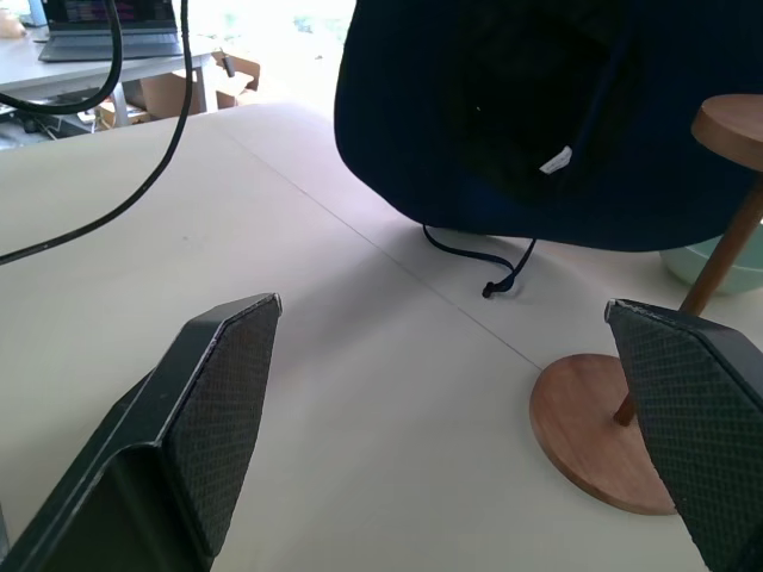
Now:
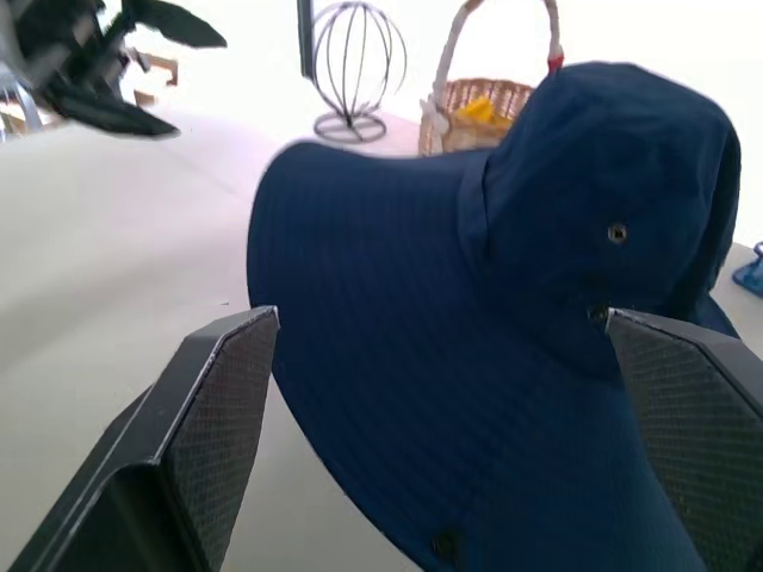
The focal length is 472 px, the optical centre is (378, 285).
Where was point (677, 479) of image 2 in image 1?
on the gripper
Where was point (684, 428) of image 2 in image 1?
on the gripper
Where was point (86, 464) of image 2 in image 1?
on the gripper
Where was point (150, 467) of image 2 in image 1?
on the gripper
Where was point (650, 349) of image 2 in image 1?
on the gripper
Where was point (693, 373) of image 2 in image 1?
on the gripper
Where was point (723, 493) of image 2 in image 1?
on the gripper
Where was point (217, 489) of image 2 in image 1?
on the gripper
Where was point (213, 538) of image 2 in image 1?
on the gripper
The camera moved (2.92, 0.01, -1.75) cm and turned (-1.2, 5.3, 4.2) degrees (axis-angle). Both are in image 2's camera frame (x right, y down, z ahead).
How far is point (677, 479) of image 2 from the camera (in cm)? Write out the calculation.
Same point in image 1: it moves with the camera, so can't triangulate
Depth ≈ 7.9 cm
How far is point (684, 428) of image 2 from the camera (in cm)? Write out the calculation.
Same point in image 1: it moves with the camera, so can't triangulate
Depth ≈ 7.8 cm
